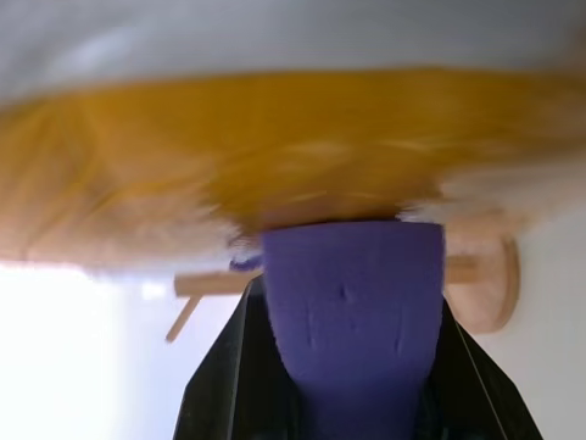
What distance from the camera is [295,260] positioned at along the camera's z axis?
0.062 m

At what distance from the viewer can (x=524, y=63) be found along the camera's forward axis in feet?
0.152

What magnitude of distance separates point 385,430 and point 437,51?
49 millimetres

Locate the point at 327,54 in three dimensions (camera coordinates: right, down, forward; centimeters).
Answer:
(0.3, -1.6, 4.6)

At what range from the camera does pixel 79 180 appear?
6.7cm

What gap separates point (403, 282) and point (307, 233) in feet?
0.045

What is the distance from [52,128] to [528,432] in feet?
0.225

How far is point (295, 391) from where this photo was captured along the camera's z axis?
6.1 cm

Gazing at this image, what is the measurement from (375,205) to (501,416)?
3.1 centimetres

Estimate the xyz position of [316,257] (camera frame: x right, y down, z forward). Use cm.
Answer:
(0.3, 0.5, 6.1)

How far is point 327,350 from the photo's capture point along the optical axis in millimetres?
61

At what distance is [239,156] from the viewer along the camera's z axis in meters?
0.058

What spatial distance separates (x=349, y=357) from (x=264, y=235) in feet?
0.063

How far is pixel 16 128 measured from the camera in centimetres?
5.4

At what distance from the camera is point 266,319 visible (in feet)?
0.228

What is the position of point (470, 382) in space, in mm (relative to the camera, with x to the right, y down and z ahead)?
(24, 22, 63)

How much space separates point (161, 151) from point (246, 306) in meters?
0.026

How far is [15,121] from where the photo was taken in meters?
0.053
